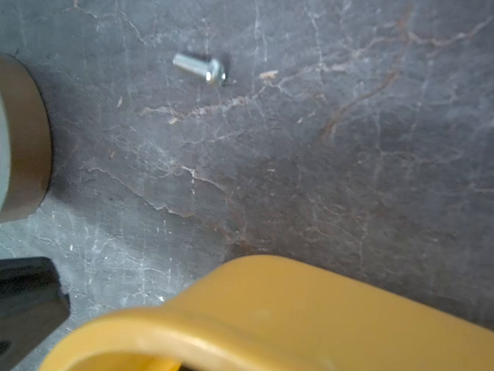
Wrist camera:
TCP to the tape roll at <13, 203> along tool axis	0.06 metres
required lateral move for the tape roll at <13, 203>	left
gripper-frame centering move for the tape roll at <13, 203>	0.14 metres left, 0.02 metres up
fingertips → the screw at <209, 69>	0.10 metres
